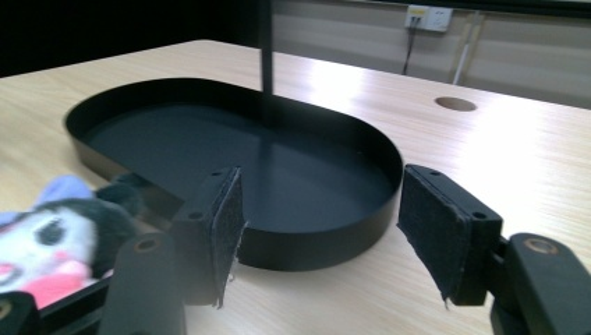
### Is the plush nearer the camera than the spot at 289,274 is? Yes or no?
Yes.

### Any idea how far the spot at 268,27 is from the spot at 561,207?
About 0.263 m.

